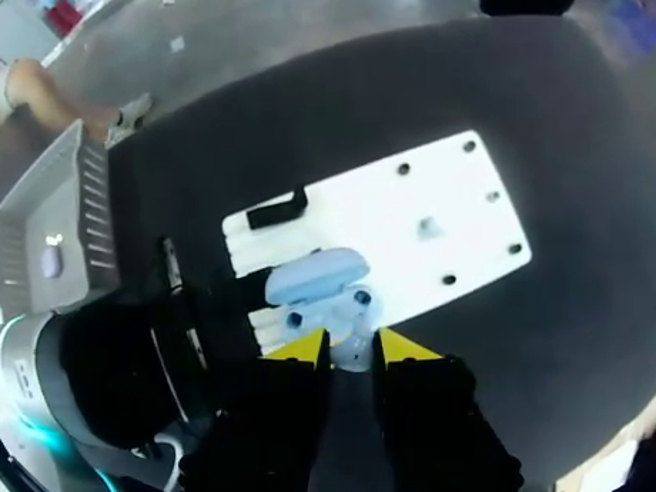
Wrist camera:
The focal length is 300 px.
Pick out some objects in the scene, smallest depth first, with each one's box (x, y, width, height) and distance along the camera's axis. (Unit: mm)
- light blue plastic part: [265, 248, 104, 59]; 126 mm
- white plastic board: [222, 131, 310, 221]; 287 mm

